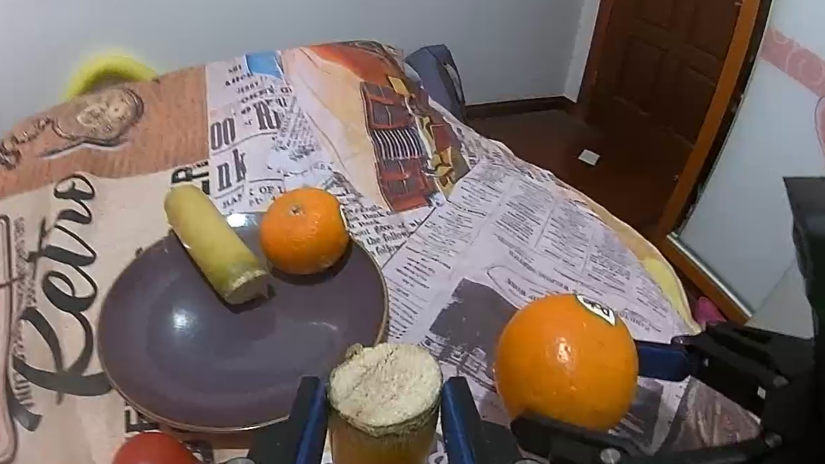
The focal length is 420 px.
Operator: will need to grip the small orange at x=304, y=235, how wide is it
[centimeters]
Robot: 5.9 cm
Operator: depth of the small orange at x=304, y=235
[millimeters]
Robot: 273 mm
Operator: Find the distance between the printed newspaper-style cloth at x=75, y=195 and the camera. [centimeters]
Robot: 32.9 cm
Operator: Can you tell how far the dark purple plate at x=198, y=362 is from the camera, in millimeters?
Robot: 238 mm
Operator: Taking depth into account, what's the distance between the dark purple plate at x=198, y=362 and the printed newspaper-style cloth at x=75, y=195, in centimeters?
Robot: 25.3 cm
